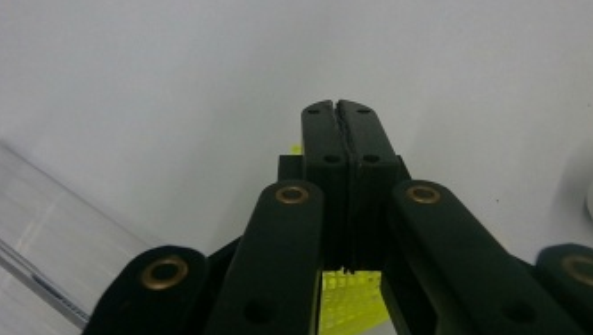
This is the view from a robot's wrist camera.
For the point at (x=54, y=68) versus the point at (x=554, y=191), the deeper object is the point at (x=54, y=68).
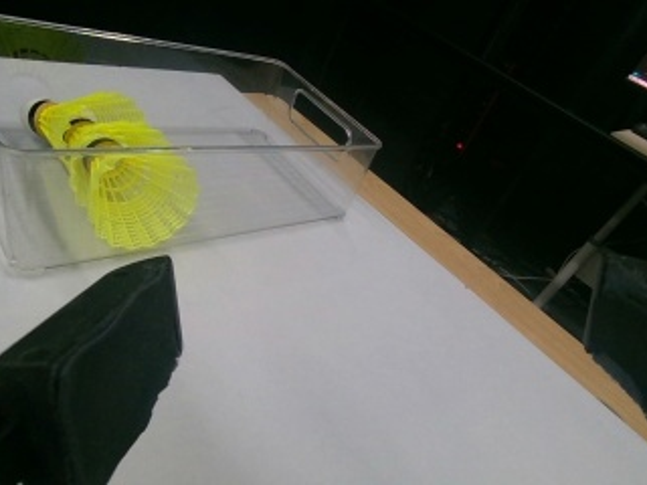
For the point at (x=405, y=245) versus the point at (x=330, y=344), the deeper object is the point at (x=405, y=245).
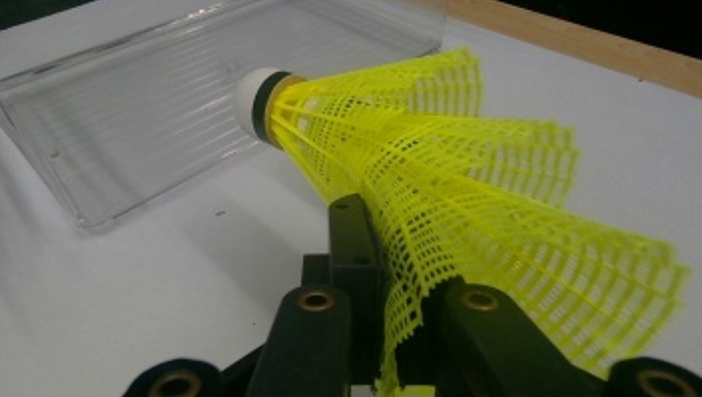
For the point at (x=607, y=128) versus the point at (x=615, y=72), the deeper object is the point at (x=615, y=72).
